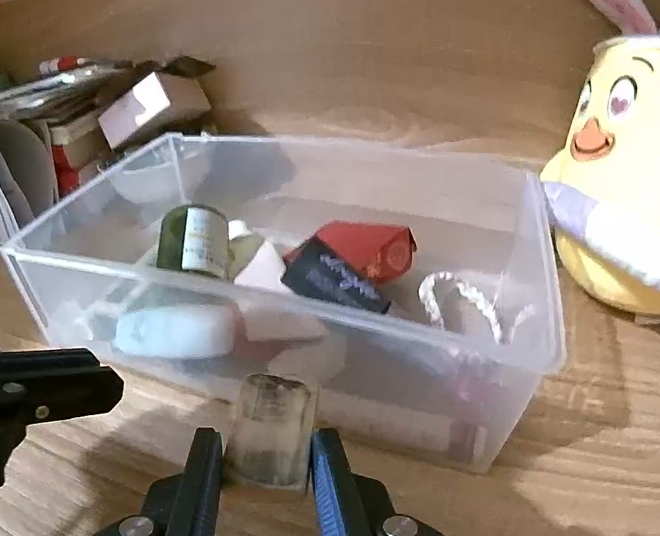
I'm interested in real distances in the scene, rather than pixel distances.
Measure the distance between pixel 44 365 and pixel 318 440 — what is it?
109mm

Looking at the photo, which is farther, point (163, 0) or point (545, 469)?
point (163, 0)

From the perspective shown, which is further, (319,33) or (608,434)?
(319,33)

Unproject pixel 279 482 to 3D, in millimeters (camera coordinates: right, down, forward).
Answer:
(-12, 57, 109)

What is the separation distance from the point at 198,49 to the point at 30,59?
22.8 cm

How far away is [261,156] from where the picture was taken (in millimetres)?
298

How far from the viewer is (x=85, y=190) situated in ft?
0.791

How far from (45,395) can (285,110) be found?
323 mm

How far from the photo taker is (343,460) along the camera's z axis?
100mm

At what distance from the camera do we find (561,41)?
0.935ft

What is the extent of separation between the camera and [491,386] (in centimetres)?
13.8

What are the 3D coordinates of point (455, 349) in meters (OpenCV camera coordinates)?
(0.039, 0.024, 0.133)

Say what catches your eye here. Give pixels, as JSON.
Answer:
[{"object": "clear plastic bin", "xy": [524, 316]}]

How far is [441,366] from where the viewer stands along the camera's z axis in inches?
5.52

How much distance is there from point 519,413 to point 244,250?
18.0 cm

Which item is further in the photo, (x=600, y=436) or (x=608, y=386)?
(x=608, y=386)

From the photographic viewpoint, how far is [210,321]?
0.553 ft

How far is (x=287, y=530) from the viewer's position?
15.1 cm
